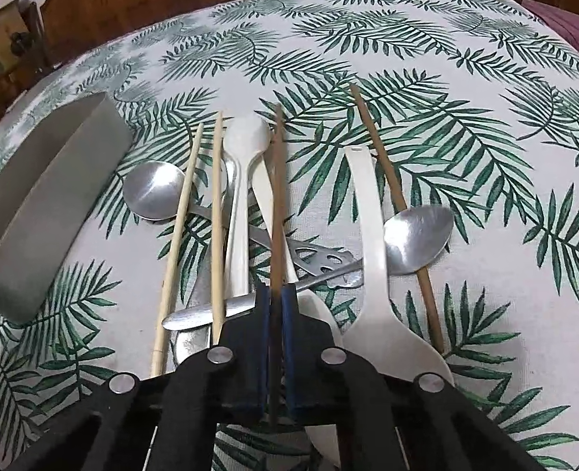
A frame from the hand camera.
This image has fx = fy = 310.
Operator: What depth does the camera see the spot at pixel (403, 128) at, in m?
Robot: 0.196
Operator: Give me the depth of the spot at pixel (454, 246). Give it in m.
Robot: 0.142
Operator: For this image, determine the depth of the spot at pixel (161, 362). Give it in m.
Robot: 0.136
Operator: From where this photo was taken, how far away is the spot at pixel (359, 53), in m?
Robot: 0.269
